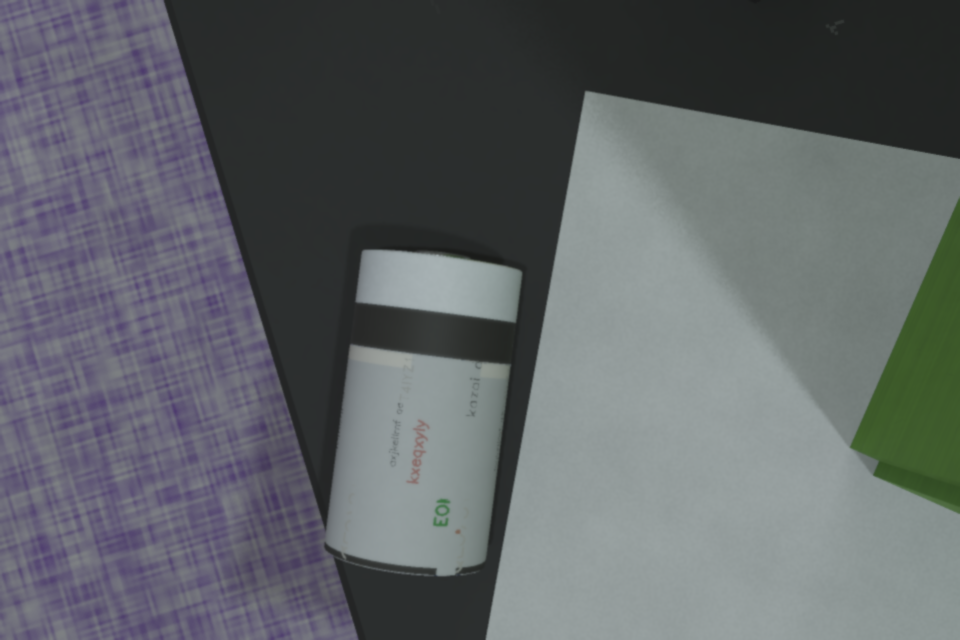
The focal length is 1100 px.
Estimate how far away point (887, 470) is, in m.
0.234
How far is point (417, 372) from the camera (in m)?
0.209
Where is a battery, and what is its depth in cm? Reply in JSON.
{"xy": [422, 412], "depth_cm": 20.9}
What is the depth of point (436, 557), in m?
0.210
